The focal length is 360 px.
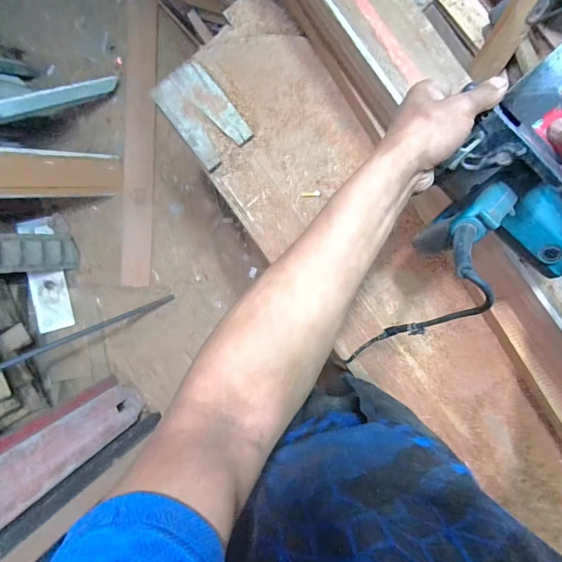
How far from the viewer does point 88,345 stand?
4.541 ft

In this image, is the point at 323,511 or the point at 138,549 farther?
the point at 323,511

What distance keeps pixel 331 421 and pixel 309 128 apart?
0.531 m

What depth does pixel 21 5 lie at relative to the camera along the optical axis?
4.236 feet

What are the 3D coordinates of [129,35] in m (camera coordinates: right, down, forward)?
(-0.532, -0.863, 1.264)

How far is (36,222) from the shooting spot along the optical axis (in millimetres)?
1421

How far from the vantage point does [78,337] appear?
4.521 ft

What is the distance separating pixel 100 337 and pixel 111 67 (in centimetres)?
101.3

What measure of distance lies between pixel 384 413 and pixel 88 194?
1232 mm

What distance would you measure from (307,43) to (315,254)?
59.3cm

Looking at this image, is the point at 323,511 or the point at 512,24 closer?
the point at 323,511

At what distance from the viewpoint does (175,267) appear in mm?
1355

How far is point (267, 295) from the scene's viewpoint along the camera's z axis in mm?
275

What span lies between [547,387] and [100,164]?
140.0 centimetres

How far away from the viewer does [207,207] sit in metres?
1.328

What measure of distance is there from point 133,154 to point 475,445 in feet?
4.440

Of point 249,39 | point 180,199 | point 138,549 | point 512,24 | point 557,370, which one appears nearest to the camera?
point 138,549

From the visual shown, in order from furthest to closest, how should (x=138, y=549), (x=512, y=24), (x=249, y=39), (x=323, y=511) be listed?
(x=249, y=39) → (x=512, y=24) → (x=323, y=511) → (x=138, y=549)

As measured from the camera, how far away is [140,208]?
1.337m

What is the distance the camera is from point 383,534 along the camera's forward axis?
0.258m

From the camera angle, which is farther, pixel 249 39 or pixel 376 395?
pixel 249 39

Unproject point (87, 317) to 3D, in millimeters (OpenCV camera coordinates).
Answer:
(-748, 141, 1394)

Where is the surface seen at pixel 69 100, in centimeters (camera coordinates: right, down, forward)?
(-72.5, -61.7, 123.2)
